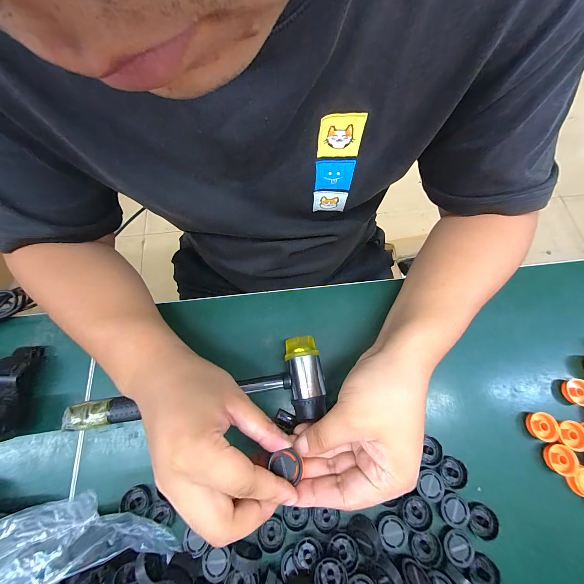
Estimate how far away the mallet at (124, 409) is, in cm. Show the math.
Edge pixels: (65, 409), (323, 376)
Actual size ≈ 25.6 cm
Size in pixels = √((323 − 65)² + (409 − 376)²) = 260 px
Focal length ≈ 260 px
Depth = focal length × actual size / size in pixels = 260 × 25.6 / 260 = 25.6 cm
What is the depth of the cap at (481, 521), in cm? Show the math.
Edge pixels: (483, 504), (483, 540)
Actual size ≈ 3.2 cm
Size in pixels = 540 − 504 = 36 px
Depth = focal length × actual size / size in pixels = 260 × 3.2 / 36 = 23.1 cm
